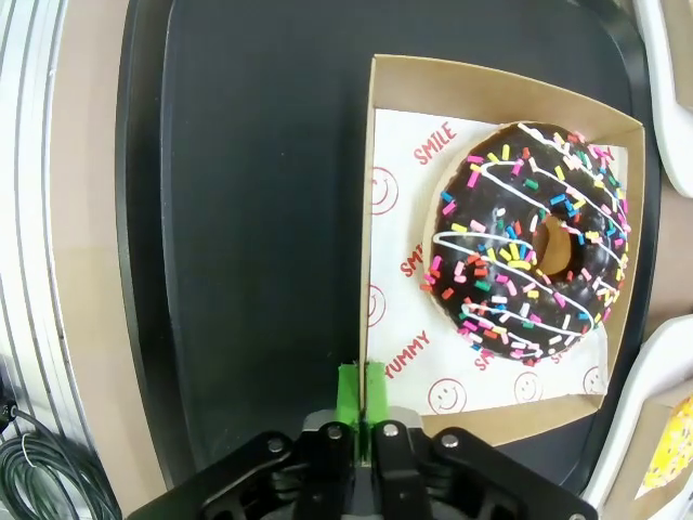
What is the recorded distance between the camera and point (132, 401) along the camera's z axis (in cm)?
14.4

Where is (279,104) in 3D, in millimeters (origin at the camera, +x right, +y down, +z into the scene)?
(-25, -62, 137)

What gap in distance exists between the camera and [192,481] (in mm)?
78

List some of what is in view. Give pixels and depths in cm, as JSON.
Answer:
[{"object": "tray", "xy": [250, 216], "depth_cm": 14.3}]

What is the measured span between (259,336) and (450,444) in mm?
89

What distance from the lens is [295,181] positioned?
14.4 cm

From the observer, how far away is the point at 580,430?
20.5cm

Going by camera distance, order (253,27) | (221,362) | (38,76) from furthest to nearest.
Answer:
1. (38,76)
2. (221,362)
3. (253,27)

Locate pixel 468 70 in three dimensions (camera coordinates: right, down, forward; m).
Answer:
(0.038, -0.062, 0.107)

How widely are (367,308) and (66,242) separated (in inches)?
4.83

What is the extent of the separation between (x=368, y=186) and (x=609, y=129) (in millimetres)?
108

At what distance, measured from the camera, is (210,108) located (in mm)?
132

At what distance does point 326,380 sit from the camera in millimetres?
161

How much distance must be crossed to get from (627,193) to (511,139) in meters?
0.070

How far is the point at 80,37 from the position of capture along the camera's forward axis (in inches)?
4.43

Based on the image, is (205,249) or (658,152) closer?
(205,249)

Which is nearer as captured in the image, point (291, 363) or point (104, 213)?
point (104, 213)

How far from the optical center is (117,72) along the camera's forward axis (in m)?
0.120
